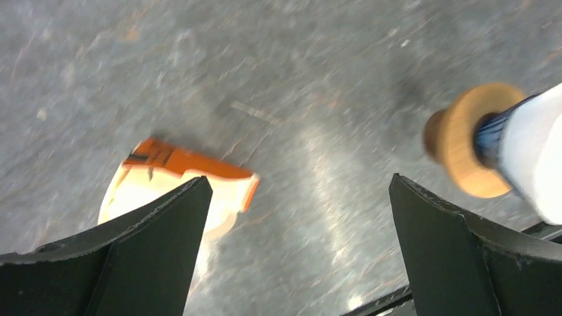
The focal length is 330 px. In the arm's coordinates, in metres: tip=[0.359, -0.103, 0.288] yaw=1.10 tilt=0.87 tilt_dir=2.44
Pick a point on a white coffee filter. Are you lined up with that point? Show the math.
White coffee filter: at (554, 145)
Going straight down, the gripper lands at: (243, 147)
Gap right in the image ≈ 0.215 m
Gap up in the image ≈ 0.010 m
Image right, in the arm's axes = (cos(yaw), sin(yaw)) = (cos(1.10), sin(1.10)) = (0.454, 0.891)
Image up, in the arm's axes = (-sin(yaw), cos(yaw)) = (-0.891, 0.454)
Move = gap right · image right + gap up · image up = 0.215 · (0.454, 0.891) + 0.010 · (-0.891, 0.454) = (0.089, 0.196) m
Goal = tip + move = (0.359, -0.103) + (0.089, 0.196) = (0.448, 0.093) m
Distance to move = √(0.089² + 0.196²) = 0.215 m
Lined up (within 0.02 m)? 0.215 ≥ 0.02, so no
